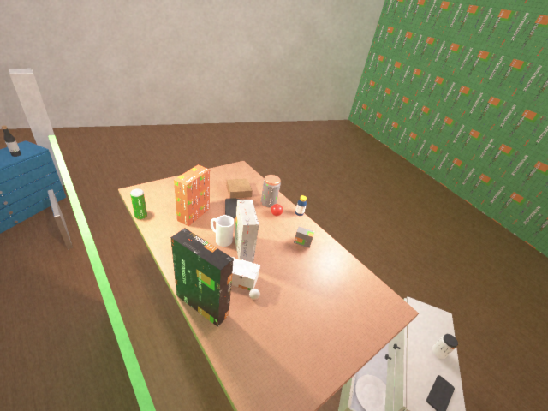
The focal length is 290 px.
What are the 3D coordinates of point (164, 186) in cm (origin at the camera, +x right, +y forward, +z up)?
(-56.7, 149.0, 10.0)

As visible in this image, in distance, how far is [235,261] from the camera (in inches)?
42.21

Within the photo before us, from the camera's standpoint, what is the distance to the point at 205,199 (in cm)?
132.3

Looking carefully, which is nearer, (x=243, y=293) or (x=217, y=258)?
(x=217, y=258)

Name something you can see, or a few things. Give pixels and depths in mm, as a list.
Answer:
- can (139, 204): 1219 mm
- box (239, 188): 1493 mm

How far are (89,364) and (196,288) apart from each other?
122.2 centimetres

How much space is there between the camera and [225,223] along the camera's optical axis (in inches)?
48.44

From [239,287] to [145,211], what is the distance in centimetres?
55.4

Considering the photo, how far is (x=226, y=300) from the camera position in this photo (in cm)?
89.4

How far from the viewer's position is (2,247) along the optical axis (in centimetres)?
210.8

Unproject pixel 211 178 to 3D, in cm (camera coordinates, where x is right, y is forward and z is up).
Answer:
(-35.2, 160.7, 15.1)

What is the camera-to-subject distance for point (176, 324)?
6.023 ft

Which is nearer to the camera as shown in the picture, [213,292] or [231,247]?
[213,292]

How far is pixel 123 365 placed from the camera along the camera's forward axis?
161.1 cm

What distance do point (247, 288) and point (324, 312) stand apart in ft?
0.957

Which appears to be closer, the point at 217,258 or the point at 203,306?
the point at 217,258

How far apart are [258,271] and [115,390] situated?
3.815ft

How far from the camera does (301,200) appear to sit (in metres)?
1.407
